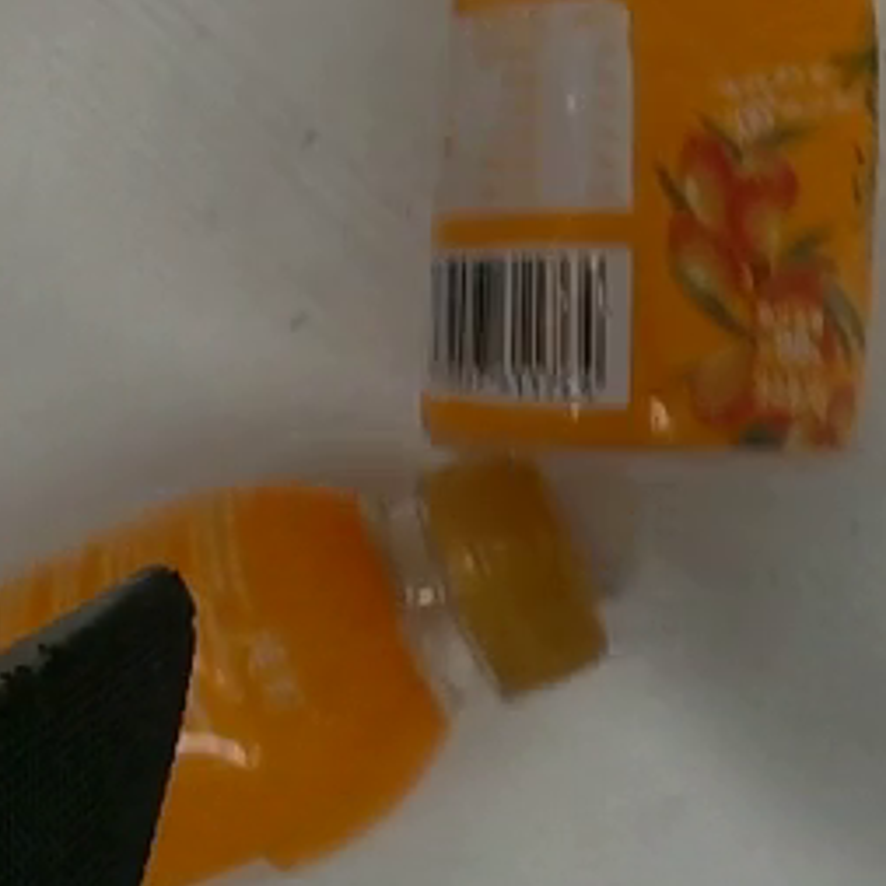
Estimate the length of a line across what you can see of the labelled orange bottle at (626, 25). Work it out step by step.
Actual size ≈ 5.7 cm
Edge pixels: (451, 18), (877, 35)
Size in the image = √((877 − 451)² + (35 − 18)²) = 426 px
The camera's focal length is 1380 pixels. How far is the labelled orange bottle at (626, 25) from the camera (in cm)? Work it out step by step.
Distance from the camera = focal length × actual size ÷ size in the image = 1380 × 5.7 ÷ 426 = 18.5 cm
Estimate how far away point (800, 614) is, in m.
0.243
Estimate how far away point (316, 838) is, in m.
0.208
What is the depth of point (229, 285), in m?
0.244
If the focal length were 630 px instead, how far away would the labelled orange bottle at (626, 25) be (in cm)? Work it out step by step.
Distance from the camera = focal length × actual size ÷ size in the image = 630 × 5.7 ÷ 426 = 8.4 cm
